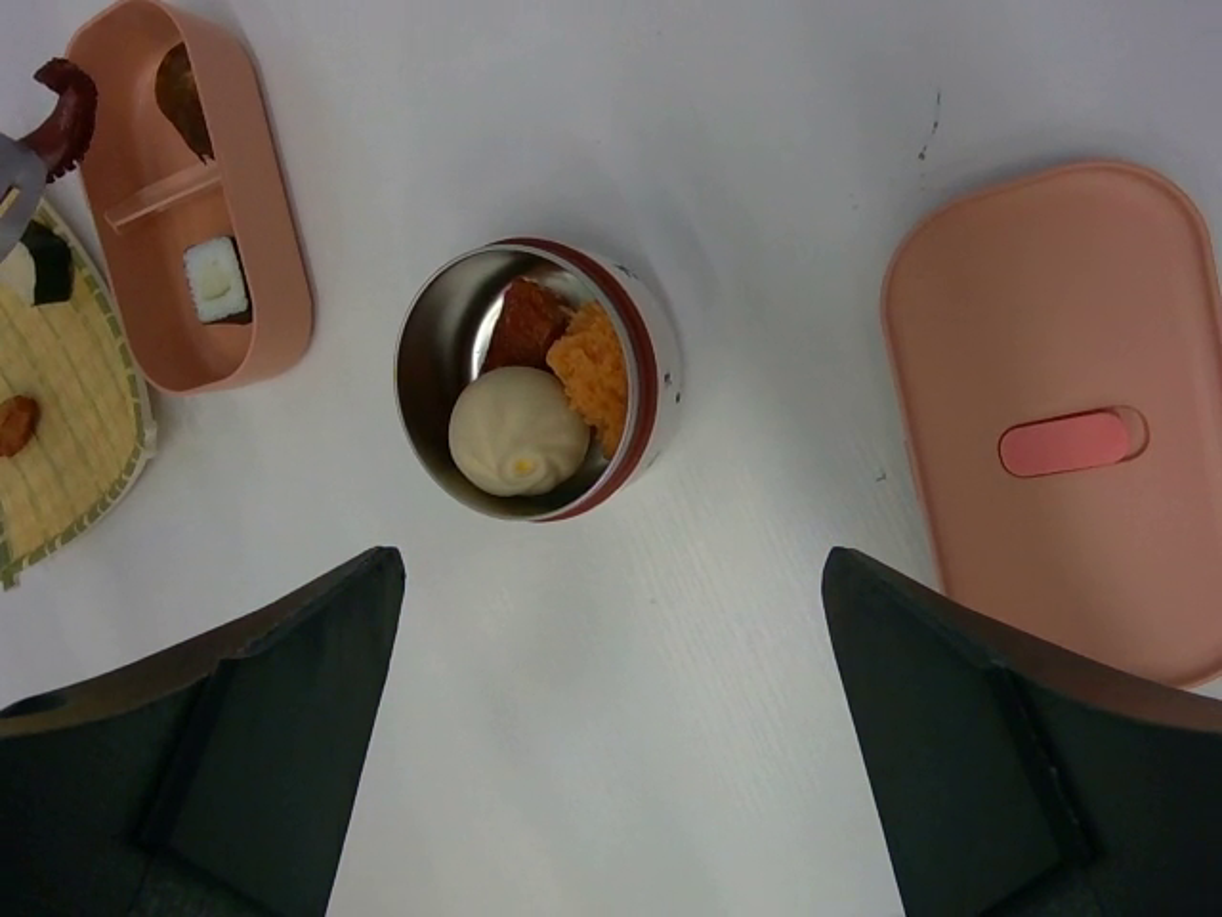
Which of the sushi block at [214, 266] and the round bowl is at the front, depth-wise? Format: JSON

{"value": "round bowl"}

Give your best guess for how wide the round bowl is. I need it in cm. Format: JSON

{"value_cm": 12.0}

